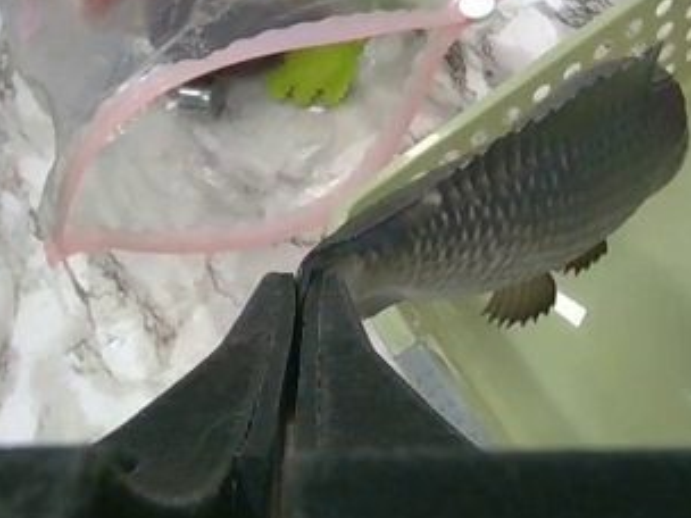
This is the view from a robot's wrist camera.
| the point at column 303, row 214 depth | 44.4 centimeters |
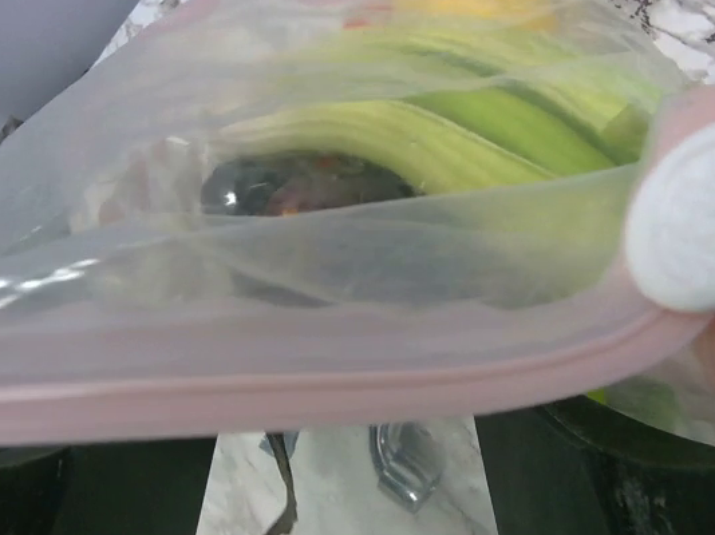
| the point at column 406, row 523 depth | 22.8 centimeters |
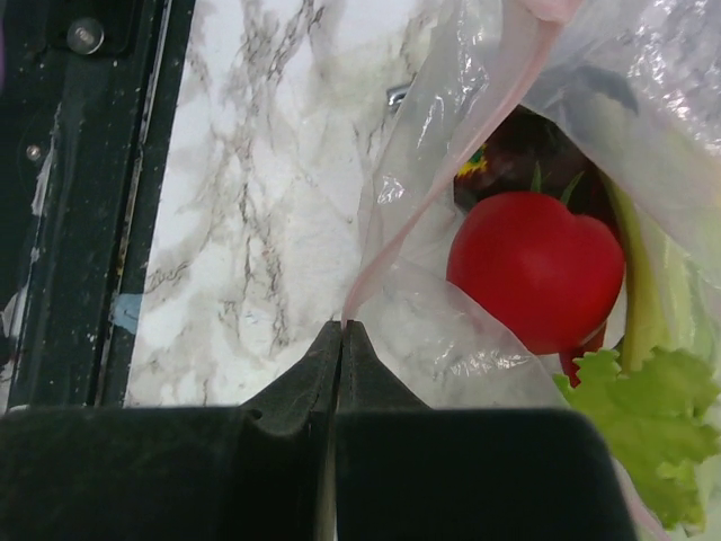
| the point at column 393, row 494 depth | 3.0 centimeters |
